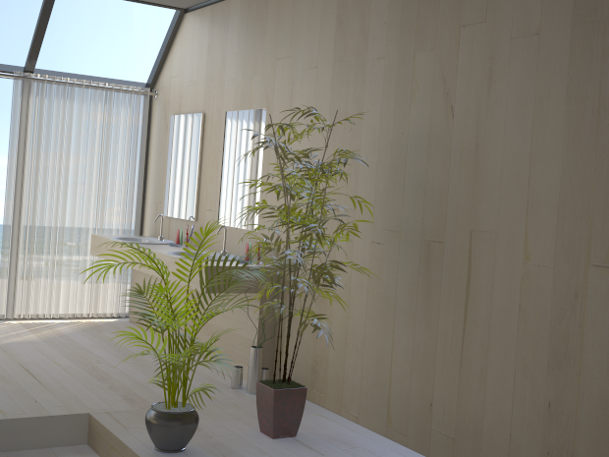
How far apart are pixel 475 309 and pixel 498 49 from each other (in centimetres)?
124

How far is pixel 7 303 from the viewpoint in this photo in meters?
7.39

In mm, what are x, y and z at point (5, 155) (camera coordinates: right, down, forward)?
(-5818, -1418, 16958)

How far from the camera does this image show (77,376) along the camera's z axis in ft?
18.4

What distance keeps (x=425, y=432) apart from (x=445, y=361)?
0.40m

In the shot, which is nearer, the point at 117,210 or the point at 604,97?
the point at 604,97

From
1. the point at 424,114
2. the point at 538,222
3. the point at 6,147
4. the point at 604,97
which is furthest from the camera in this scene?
the point at 6,147

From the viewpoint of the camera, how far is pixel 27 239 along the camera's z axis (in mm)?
7426

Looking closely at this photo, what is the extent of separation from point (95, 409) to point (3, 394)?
0.60m

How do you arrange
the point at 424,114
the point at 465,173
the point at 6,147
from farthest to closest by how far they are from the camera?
the point at 6,147 > the point at 424,114 > the point at 465,173

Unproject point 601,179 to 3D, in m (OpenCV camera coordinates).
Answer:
(1.22, -0.20, 3.55)

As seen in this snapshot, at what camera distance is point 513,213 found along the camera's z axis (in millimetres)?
3976

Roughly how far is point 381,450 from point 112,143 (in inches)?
169

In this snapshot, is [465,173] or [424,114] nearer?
[465,173]

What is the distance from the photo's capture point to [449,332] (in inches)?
170

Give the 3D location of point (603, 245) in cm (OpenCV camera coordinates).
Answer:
(122, 7, 353)

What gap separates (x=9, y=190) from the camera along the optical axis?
287 inches

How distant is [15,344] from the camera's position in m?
6.49

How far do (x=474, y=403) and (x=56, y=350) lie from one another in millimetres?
3437

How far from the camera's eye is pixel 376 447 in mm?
4541

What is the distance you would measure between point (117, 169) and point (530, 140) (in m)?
4.72

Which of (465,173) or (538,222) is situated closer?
(538,222)

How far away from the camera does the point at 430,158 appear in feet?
14.8
